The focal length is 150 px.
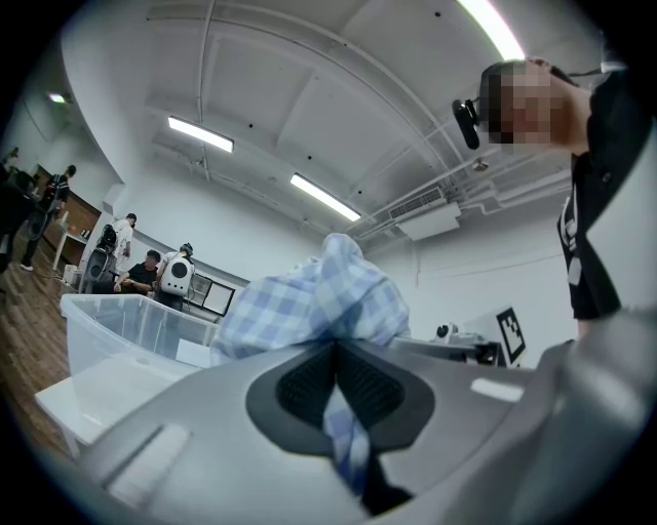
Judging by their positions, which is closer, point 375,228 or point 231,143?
point 231,143

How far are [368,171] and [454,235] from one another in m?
1.781

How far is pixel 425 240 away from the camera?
8.606ft

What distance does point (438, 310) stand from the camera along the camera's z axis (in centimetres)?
199.0

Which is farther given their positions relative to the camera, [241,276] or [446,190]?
[241,276]

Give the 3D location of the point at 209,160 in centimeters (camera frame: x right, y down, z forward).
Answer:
(-236.2, -198.2, 223.5)

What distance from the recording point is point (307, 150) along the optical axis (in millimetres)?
2085

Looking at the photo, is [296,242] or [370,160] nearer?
[370,160]

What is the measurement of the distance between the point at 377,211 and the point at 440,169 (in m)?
1.162

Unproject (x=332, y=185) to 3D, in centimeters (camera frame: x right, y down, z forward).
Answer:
(1.7, -134.5, 254.3)

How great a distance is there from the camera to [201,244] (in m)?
2.426

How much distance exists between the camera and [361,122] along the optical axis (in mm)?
1549

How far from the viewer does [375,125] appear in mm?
1549

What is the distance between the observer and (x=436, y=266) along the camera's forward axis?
7.489 ft

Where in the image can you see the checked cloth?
[339,296]

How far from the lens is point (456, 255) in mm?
2054

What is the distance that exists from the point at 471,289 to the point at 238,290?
3.858 metres

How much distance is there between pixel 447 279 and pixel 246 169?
3983mm
